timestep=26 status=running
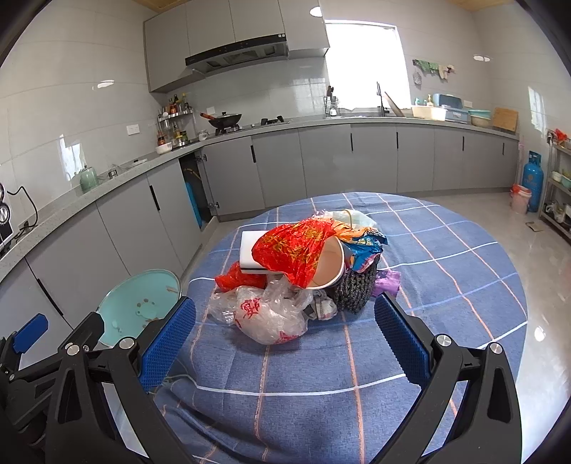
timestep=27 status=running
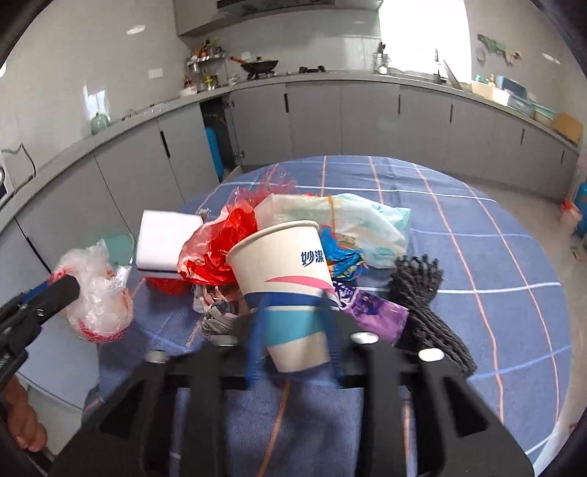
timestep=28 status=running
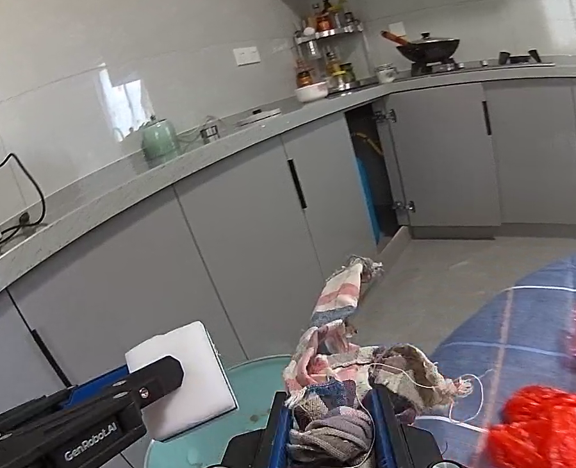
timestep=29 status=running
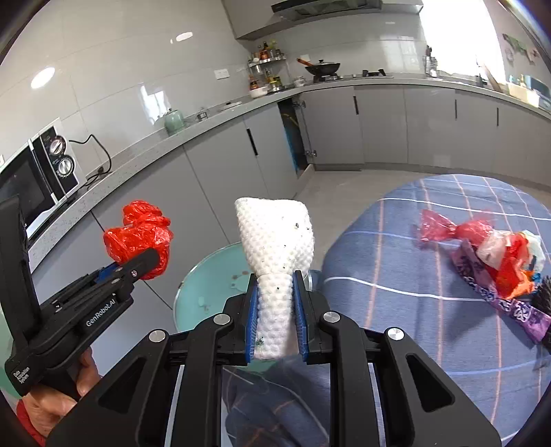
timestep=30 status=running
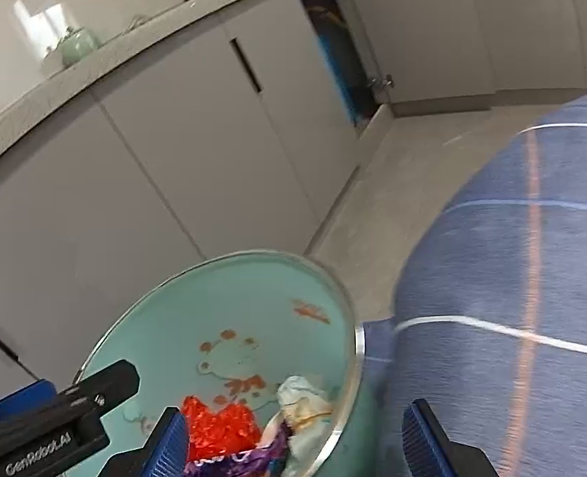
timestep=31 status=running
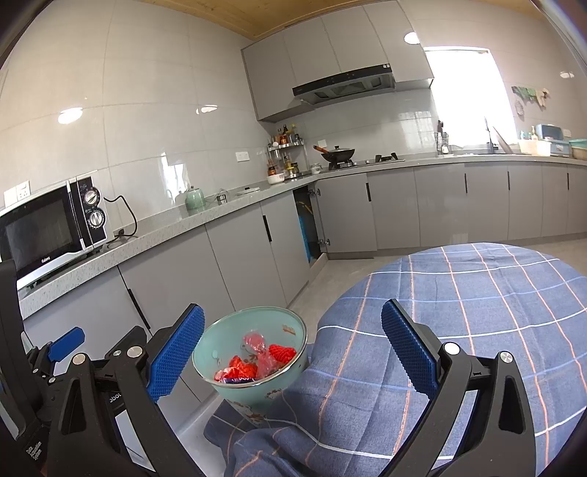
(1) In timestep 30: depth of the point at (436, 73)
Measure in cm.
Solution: Its depth is about 157.6 cm.
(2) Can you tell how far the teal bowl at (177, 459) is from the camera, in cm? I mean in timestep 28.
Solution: 34.2 cm from the camera.
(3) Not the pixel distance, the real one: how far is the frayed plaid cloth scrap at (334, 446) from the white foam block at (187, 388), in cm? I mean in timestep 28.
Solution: 13.1 cm
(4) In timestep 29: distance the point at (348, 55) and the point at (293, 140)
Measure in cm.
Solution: roughly 106.5 cm
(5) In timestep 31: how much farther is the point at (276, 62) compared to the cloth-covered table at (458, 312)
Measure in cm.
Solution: 149.1 cm more distance.
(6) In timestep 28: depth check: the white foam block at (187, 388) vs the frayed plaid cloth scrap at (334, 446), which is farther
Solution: I think the white foam block.
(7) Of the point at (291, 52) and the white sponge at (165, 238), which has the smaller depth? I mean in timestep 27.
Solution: The white sponge at (165, 238) is nearer.
